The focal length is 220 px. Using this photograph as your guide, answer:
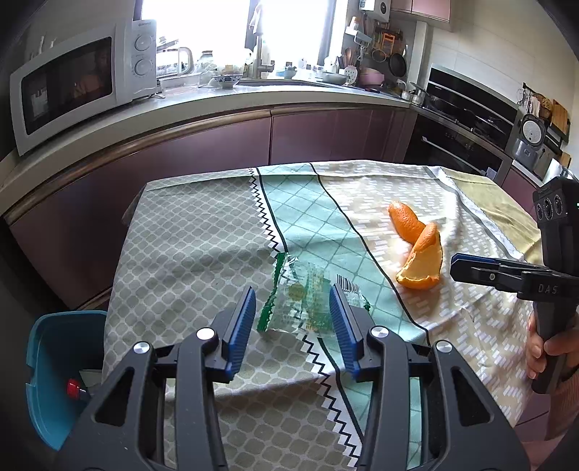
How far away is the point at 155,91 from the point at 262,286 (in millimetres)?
638

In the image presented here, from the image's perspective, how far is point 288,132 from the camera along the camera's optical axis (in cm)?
64.9

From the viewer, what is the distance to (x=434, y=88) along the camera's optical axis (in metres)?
1.421

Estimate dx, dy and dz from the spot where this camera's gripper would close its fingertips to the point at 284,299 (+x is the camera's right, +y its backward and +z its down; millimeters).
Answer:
(-6, -26, 13)

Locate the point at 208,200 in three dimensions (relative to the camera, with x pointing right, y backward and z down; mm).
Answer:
(-101, -255, -40)

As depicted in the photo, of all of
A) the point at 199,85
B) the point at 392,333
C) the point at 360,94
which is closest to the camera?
the point at 392,333

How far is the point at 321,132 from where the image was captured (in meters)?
0.768

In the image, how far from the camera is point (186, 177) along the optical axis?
290mm

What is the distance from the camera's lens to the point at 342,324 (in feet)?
0.302

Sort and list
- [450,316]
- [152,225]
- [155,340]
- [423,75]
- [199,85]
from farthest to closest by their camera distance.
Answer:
[423,75] → [199,85] → [152,225] → [450,316] → [155,340]

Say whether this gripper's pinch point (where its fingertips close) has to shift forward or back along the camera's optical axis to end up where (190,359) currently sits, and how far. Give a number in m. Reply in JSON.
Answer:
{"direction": "back", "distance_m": 0.070}

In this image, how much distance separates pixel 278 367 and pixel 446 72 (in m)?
2.400

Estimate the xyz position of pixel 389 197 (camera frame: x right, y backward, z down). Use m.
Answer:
(0.147, -0.313, -0.055)

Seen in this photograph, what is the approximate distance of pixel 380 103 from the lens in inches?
39.74

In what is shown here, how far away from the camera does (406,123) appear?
1.426 meters

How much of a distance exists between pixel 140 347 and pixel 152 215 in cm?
20.5

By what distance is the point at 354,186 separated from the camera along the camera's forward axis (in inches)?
12.63

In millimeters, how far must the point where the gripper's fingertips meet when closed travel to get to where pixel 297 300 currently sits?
29

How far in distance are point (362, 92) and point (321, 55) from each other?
81.8 centimetres

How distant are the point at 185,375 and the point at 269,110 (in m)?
0.630

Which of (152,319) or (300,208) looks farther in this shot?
(300,208)

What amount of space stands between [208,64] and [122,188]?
0.785m

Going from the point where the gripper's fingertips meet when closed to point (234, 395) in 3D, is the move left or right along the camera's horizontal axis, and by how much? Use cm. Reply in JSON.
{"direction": "left", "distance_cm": 3.7}

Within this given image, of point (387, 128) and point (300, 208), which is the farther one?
point (387, 128)

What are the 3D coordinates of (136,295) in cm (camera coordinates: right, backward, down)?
(-13.1, -15.0, 5.2)

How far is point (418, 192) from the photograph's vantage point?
34.3cm

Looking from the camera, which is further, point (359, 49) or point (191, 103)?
point (359, 49)
